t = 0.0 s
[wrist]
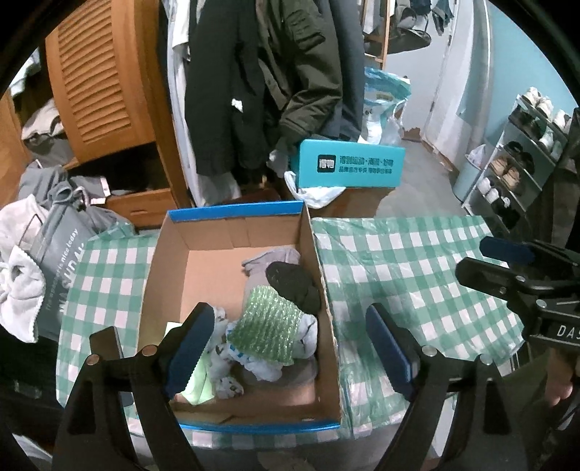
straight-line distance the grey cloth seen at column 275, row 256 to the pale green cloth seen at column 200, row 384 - 221 mm.
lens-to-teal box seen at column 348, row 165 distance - 581 mm.
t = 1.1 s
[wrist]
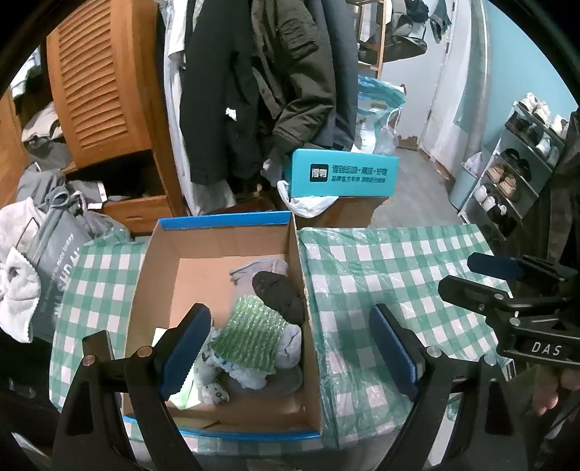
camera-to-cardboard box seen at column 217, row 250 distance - 394 mm.
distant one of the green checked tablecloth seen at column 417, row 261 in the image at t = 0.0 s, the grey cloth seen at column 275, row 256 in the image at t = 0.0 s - The green checked tablecloth.
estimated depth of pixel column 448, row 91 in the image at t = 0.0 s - 1100 mm.
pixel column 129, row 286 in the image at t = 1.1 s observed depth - 363 mm.
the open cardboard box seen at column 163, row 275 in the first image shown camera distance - 295 mm.
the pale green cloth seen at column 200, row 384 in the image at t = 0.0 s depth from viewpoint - 243 mm.
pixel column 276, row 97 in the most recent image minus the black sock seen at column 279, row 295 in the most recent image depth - 250 mm.
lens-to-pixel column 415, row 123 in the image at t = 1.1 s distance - 1473 mm.
